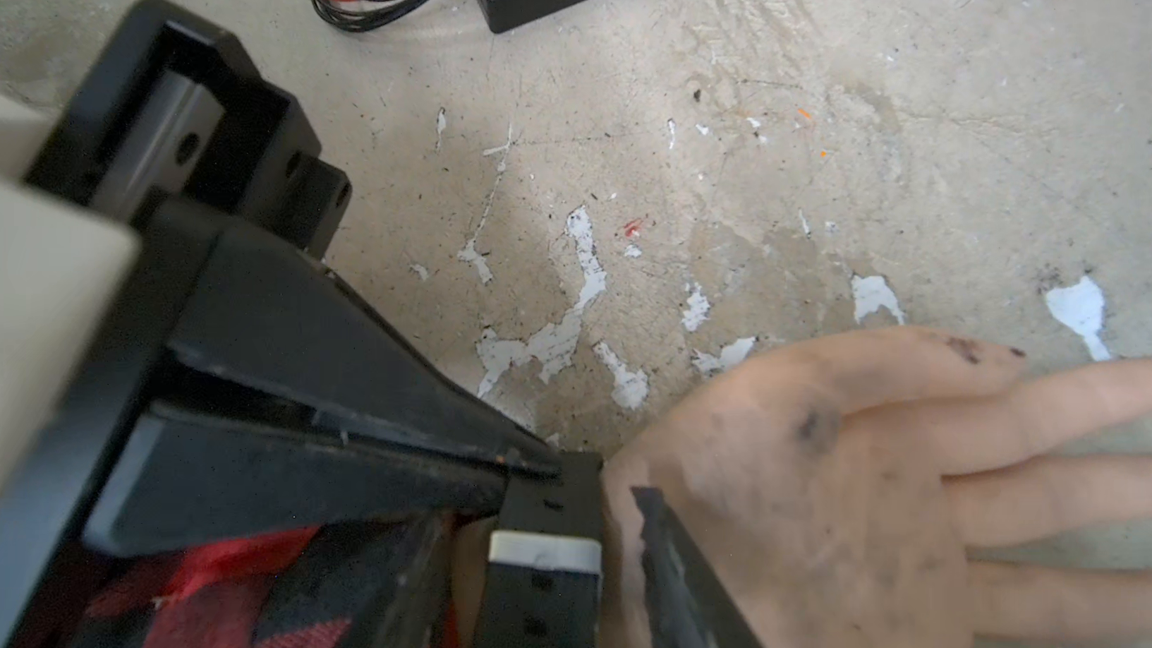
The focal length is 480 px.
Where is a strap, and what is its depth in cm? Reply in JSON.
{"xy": [546, 597], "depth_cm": 8.6}
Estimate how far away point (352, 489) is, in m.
0.085
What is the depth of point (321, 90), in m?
0.190
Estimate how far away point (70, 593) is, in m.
0.072
